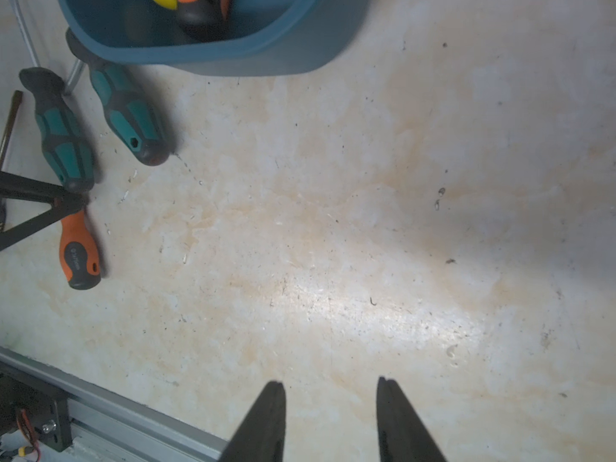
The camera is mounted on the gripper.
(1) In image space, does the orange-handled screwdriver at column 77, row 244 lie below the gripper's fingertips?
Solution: No
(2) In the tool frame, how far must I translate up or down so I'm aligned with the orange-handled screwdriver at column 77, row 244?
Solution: Down 3.6cm
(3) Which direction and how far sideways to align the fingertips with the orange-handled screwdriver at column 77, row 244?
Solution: Left 21.7cm
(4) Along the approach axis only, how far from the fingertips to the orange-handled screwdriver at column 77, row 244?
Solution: About 14.4cm
